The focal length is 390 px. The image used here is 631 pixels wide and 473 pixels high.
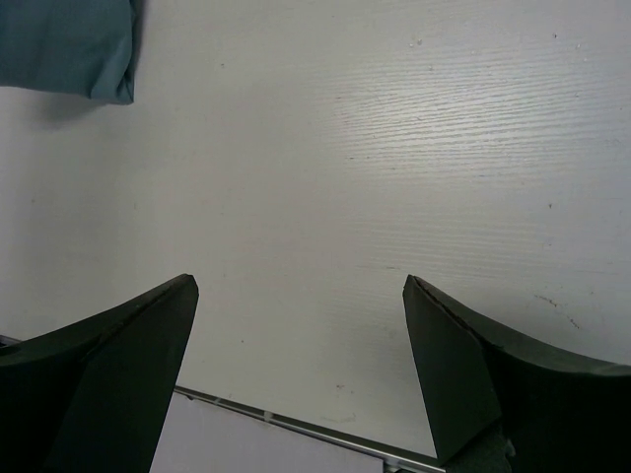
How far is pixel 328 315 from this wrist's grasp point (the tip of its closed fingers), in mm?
203

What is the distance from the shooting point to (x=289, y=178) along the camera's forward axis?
0.351 meters

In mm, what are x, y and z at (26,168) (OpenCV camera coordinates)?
(-400, -103, 526)

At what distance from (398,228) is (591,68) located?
6.46 inches

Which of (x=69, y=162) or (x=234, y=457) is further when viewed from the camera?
(x=69, y=162)

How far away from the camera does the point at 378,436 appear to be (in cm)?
33.5

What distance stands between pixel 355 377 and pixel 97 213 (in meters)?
0.365

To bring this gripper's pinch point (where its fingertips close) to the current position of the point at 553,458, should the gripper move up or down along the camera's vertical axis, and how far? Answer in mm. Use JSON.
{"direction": "down", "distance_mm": 19}

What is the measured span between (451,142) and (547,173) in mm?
69

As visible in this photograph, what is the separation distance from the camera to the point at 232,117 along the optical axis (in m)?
0.372

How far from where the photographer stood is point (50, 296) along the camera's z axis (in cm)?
52.7

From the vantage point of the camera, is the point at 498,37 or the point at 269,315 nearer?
the point at 498,37

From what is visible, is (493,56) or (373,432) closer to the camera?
(493,56)

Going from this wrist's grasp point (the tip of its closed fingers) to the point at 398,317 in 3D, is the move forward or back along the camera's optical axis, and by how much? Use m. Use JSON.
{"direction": "forward", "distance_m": 0.169}

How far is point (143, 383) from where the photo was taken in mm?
106

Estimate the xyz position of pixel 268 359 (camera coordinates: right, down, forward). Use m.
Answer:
(-0.046, 0.114, 0.378)

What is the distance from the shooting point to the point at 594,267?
257mm

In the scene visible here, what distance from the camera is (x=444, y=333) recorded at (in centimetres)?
10.7

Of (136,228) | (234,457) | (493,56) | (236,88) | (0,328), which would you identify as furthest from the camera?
(0,328)

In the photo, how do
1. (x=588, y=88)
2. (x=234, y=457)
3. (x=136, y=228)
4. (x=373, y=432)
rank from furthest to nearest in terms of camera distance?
1. (x=136, y=228)
2. (x=234, y=457)
3. (x=373, y=432)
4. (x=588, y=88)

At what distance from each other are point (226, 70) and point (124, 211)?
0.204 metres

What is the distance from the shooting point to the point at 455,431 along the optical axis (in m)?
0.098

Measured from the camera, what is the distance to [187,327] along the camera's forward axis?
144mm

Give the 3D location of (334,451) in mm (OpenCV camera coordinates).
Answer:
(17, 192, 352)

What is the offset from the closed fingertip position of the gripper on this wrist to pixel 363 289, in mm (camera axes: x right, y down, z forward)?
(47, 23, 180)
